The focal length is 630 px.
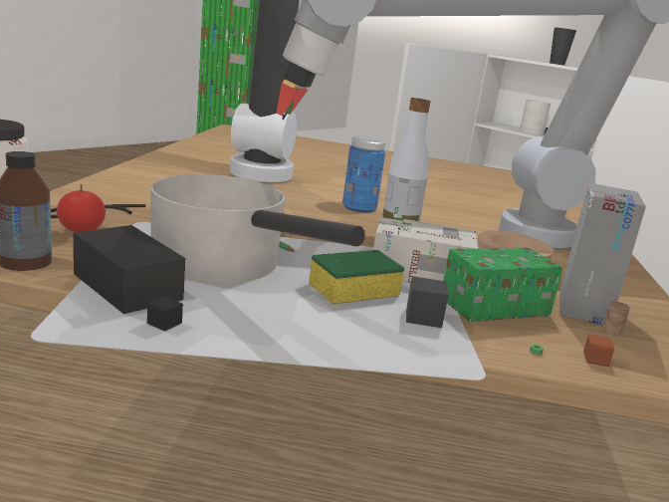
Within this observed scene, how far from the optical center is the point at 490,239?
939 millimetres

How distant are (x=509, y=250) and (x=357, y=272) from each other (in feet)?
0.703

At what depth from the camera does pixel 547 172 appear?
3.449ft

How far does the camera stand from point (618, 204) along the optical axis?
2.482 feet

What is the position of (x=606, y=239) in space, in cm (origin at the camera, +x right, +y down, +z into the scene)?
(34.2, -1.4, 77.3)

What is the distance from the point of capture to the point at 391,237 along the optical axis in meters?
0.847

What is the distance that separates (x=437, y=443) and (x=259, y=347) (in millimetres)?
1044

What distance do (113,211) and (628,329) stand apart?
770mm

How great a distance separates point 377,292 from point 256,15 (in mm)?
2196

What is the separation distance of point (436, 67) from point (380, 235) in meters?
1.197

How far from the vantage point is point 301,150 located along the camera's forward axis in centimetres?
163.2

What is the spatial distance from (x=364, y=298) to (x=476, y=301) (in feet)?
0.452

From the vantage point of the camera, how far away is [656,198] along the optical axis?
1822 mm

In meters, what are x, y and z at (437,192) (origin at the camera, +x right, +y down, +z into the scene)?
(0.230, -0.129, 1.388)

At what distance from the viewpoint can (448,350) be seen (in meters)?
0.690

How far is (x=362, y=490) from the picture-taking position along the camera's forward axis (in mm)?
1374

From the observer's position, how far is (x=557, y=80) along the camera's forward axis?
2084 mm

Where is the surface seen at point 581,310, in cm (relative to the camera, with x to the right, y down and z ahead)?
(32.4, 7.8, 80.8)
